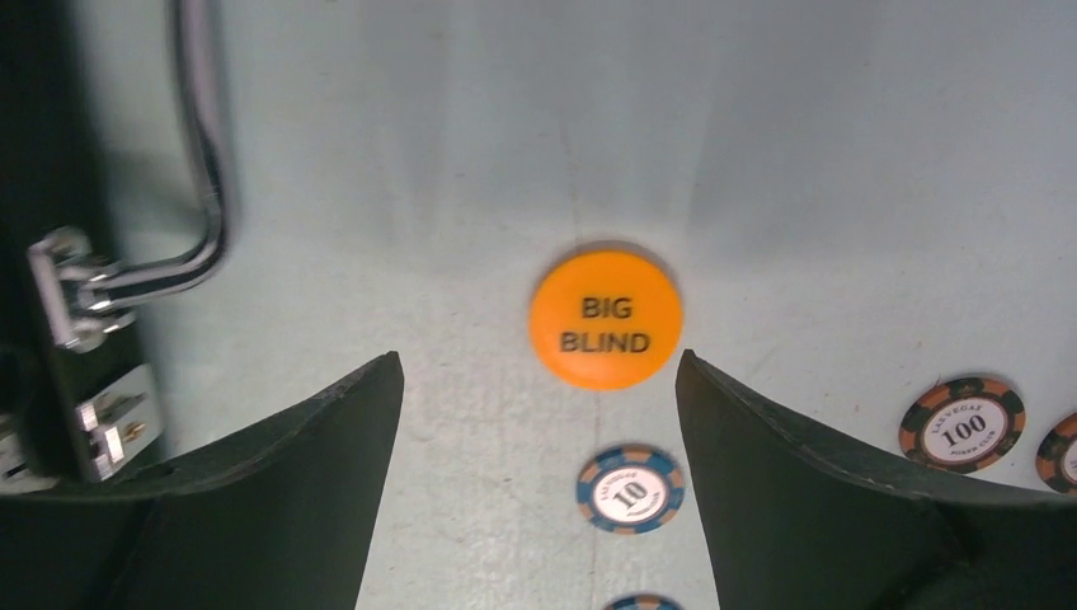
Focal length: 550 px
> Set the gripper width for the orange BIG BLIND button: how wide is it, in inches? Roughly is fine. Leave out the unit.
2
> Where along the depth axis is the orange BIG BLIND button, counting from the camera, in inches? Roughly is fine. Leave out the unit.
7
